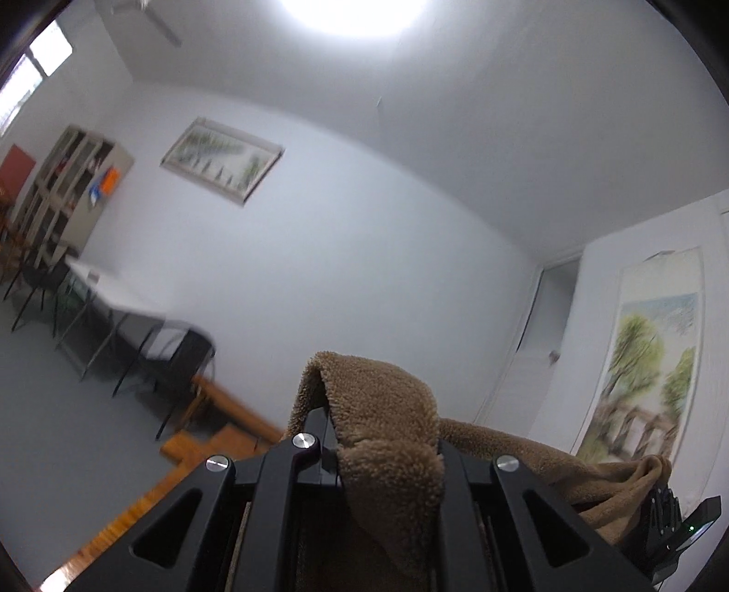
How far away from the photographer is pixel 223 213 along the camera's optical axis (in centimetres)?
214.3

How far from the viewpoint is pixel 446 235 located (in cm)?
250.5

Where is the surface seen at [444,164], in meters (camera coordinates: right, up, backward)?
(0.718, 1.194, -2.296)

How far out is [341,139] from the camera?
2.452 meters

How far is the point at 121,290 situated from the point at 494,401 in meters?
3.325

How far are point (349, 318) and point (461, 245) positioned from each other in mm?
1246

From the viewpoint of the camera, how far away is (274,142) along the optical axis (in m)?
2.314

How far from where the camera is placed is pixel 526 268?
2.668m

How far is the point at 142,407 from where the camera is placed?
151.4 centimetres

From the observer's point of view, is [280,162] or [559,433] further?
[280,162]

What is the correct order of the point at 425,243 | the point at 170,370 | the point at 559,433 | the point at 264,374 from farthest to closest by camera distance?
the point at 425,243 > the point at 264,374 > the point at 170,370 > the point at 559,433

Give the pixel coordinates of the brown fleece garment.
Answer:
(388,440)

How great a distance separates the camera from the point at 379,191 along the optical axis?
2.433 m

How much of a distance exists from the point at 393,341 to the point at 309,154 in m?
1.836

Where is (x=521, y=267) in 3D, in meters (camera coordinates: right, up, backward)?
(1.652, 0.312, -2.654)

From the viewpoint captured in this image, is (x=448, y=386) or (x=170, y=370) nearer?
(x=170, y=370)

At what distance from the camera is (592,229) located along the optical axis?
1.946m

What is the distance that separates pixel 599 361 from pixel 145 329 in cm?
341.4
